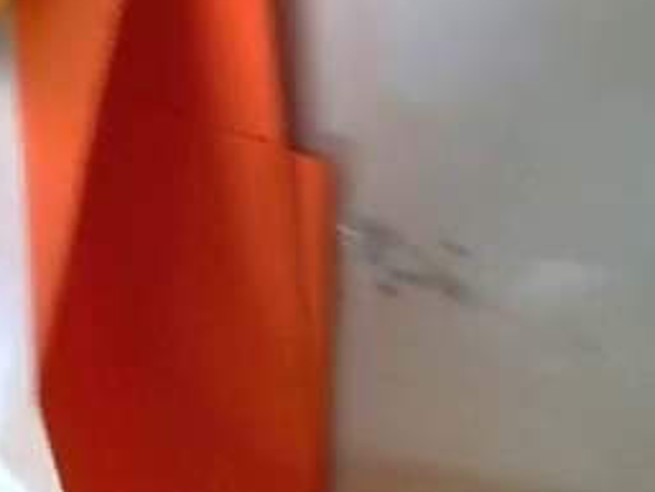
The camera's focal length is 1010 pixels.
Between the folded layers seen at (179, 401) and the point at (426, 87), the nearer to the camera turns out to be the point at (426, 87).
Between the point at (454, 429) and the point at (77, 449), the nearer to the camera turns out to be the point at (454, 429).
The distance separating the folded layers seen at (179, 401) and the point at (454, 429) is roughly 2.8 centimeters.
